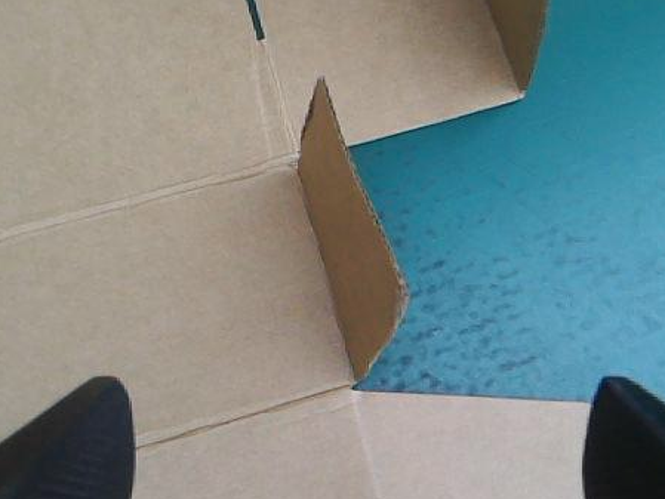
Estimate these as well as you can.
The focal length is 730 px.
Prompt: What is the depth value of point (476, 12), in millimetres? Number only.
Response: 328

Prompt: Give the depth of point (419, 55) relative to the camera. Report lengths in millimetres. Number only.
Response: 324

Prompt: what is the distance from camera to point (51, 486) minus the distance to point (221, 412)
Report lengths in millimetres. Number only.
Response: -193

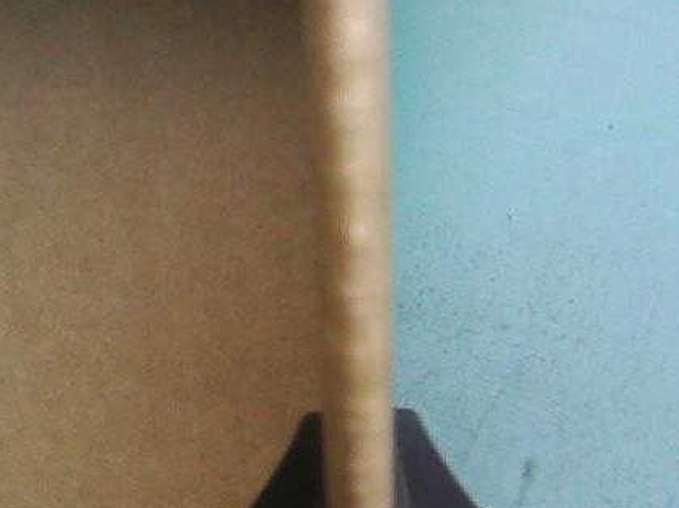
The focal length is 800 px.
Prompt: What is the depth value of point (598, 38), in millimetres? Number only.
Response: 520

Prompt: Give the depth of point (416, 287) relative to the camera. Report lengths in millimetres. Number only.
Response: 456

